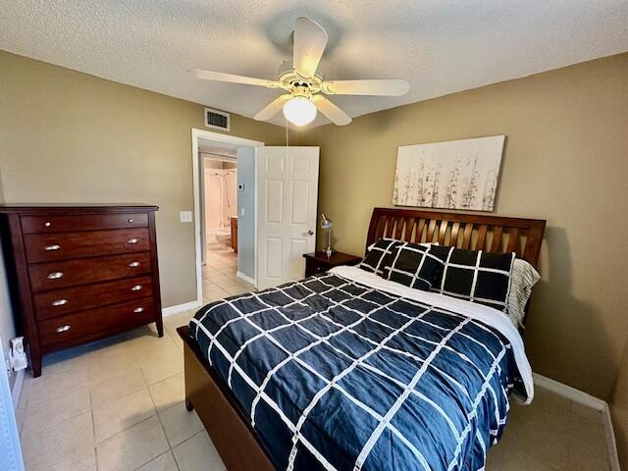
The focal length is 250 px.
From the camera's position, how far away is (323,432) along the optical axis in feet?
2.57

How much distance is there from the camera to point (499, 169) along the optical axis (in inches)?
80.1

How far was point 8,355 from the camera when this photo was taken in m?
1.69

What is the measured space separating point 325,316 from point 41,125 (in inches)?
103

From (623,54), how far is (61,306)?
13.8ft

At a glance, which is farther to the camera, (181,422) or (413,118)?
(413,118)

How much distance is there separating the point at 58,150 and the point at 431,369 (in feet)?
9.98

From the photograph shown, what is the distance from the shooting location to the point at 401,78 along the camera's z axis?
2.04 m

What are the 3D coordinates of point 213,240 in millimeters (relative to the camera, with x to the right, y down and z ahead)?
(-2878, 154, 7215)

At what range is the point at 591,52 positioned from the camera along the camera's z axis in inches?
62.5

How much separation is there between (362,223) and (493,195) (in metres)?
1.34

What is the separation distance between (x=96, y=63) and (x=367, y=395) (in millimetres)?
2868

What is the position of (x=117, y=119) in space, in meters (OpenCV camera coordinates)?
(-1.80, -1.06, 2.31)

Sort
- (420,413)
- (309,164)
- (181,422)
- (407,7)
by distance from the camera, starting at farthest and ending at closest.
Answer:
(309,164) > (181,422) > (407,7) > (420,413)

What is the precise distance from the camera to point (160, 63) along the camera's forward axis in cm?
194

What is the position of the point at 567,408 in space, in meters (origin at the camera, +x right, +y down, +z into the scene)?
(1.76, 1.20, 1.75)

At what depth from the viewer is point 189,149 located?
278 centimetres

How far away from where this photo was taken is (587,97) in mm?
1686

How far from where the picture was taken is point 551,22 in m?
1.35

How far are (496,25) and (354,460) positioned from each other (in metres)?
2.12

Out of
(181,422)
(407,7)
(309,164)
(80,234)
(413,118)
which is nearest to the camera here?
(407,7)

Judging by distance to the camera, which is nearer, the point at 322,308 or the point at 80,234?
the point at 322,308
